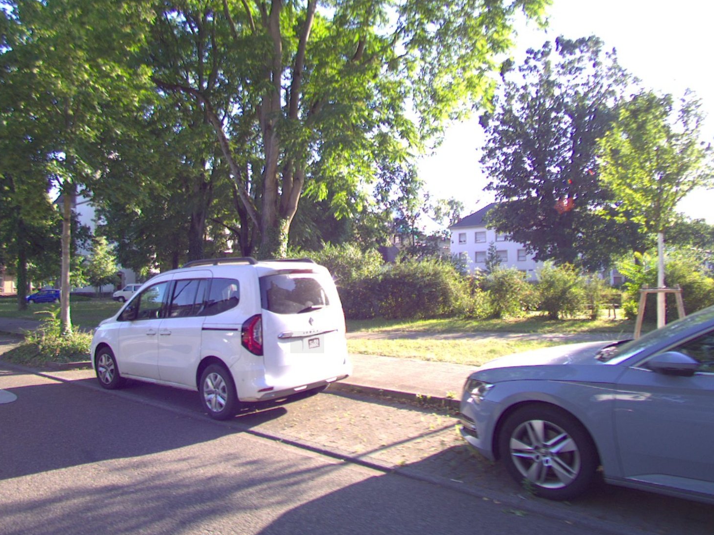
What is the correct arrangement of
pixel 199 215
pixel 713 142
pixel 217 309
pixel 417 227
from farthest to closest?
pixel 417 227, pixel 199 215, pixel 713 142, pixel 217 309

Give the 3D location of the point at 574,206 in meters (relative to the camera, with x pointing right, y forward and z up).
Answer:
(22.65, 52.86, 6.15)

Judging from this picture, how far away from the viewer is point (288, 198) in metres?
19.8

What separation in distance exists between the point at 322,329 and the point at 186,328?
165cm

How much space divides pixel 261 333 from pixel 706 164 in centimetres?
869

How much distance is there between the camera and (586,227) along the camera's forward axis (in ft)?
179

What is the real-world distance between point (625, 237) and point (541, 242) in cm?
777

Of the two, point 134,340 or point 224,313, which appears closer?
point 224,313

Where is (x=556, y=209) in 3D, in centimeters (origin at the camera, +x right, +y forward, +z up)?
(2237, 5668, 630)

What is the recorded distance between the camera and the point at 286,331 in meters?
5.39

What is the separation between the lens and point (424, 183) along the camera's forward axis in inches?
1033

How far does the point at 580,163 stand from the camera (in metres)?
47.3

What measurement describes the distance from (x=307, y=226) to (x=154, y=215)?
8318mm

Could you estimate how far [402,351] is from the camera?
32.0 ft

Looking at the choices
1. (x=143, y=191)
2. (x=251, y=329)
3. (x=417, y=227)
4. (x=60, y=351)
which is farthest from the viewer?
(x=417, y=227)

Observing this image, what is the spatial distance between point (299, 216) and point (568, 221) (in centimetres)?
4323

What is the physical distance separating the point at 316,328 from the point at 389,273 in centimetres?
1178

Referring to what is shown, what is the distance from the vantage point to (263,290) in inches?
216

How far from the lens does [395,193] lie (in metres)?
26.6

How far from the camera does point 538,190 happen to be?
186ft

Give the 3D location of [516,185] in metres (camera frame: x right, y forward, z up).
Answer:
(16.43, 52.03, 8.25)

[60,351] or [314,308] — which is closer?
[314,308]

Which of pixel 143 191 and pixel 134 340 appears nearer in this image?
pixel 134 340
